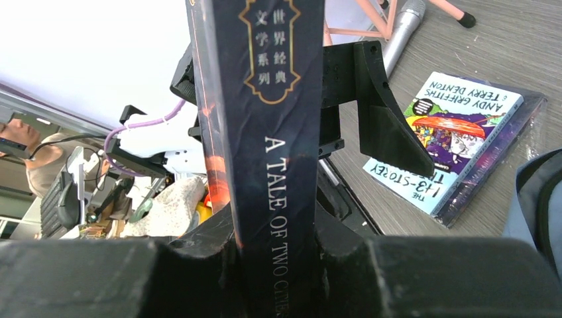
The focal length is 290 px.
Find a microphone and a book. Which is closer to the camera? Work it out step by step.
Microphone: pixel (406, 24), depth ~ 56.3 cm
Book: pixel (459, 112), depth ~ 41.9 cm
Comparison: 41.9 < 56.3
Closer: book
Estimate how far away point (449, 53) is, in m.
0.511
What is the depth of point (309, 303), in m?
0.087
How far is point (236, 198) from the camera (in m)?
0.060
